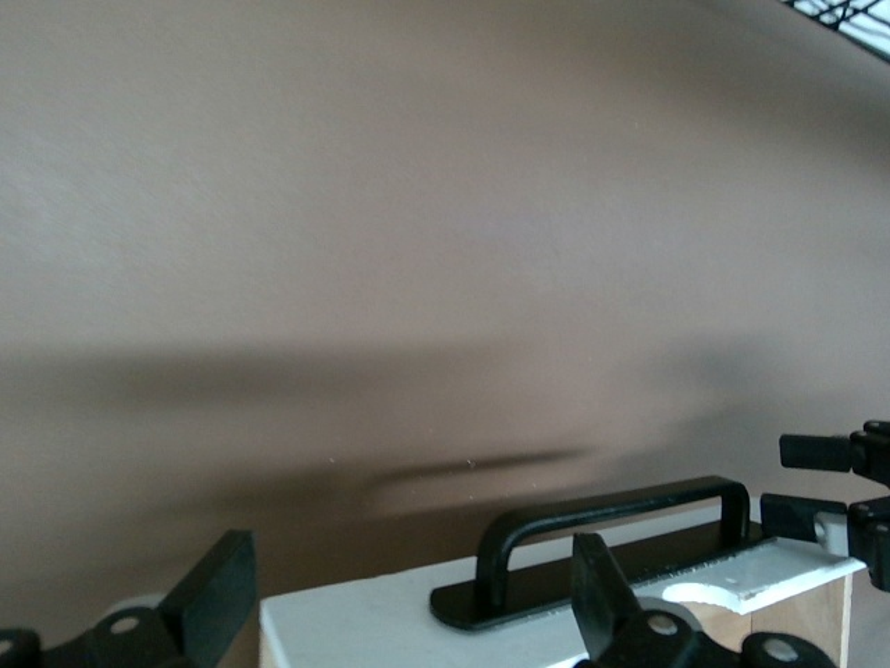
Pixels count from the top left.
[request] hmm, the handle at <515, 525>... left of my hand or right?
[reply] right
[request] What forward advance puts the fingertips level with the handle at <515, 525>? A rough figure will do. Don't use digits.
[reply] seven centimetres
